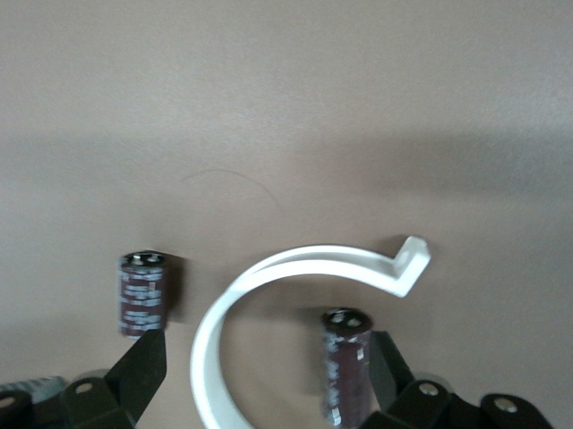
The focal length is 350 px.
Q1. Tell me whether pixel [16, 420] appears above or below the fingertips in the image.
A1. below

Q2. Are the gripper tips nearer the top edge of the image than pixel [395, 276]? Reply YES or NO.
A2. NO

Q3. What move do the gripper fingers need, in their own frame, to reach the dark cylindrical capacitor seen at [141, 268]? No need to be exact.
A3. 73 mm to the left; 31 mm up; 35 mm forward

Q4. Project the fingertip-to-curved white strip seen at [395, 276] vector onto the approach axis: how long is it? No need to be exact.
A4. 15 mm

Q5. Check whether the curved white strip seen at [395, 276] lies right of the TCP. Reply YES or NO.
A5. YES

